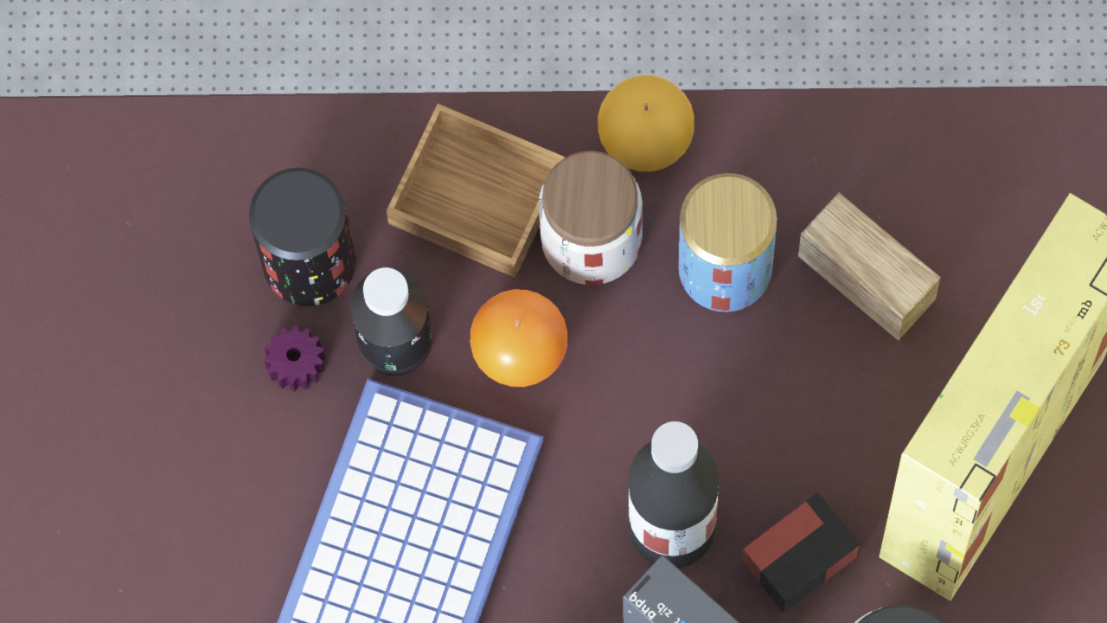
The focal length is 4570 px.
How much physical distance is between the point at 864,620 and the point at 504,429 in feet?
1.038

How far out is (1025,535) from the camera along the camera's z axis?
3.165 meters

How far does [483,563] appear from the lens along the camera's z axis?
10.341 feet

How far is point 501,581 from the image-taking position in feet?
10.377

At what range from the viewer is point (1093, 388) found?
3.193 m

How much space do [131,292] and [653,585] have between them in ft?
1.541

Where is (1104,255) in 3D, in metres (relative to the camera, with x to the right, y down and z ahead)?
(0.352, -0.036, 2.915)

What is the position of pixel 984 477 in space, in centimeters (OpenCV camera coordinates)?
(27.1, 10.4, 287.7)

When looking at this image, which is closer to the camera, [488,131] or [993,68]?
[488,131]

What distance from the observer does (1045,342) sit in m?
2.900

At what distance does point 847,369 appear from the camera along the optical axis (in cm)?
320.0

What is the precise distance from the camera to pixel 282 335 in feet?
10.471

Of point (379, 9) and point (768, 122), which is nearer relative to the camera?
point (768, 122)

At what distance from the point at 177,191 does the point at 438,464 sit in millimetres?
278

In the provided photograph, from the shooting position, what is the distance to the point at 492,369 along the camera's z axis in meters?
3.159

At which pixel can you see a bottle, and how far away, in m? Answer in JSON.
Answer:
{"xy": [673, 497], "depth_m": 3.005}

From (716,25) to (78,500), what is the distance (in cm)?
122.9

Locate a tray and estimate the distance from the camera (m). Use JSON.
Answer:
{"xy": [473, 190], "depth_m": 3.238}
